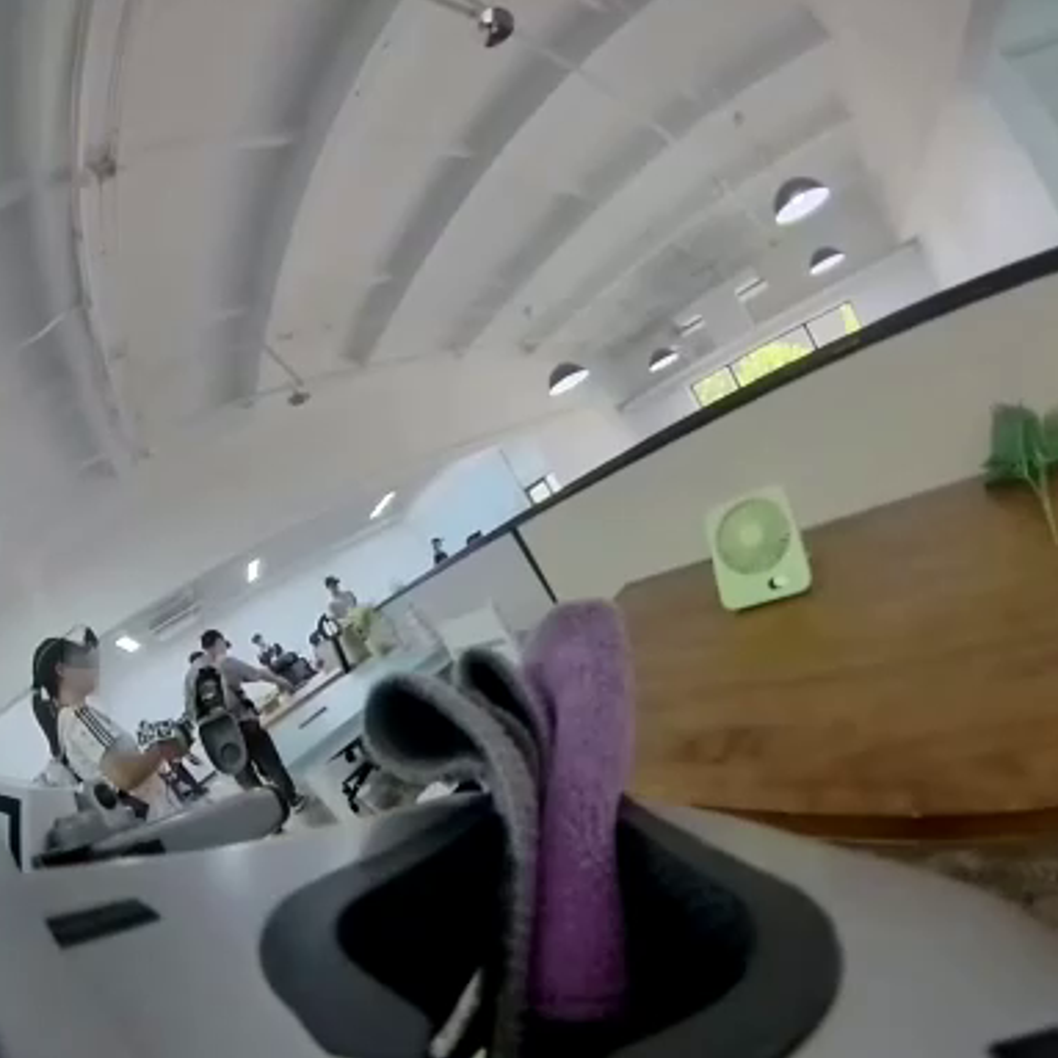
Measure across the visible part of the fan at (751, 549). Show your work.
Physical span ≈ 13.0 cm
Endpoints: (711, 560), (800, 538)
Span in pixels = √((800 − 711)² + (560 − 538)²) = 92 px
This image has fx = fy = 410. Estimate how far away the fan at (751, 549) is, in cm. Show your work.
Distance from the camera = focal length × physical span / span in pixels = 410 × 13.0 / 92 = 57.9 cm
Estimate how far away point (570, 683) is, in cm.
10.5
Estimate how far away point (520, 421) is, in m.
5.253
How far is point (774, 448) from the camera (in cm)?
67.8
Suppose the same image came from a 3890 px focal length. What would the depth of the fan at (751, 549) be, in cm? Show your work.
Distance from the camera = focal length × physical span / span in pixels = 3890 × 13.0 / 92 = 549.7 cm
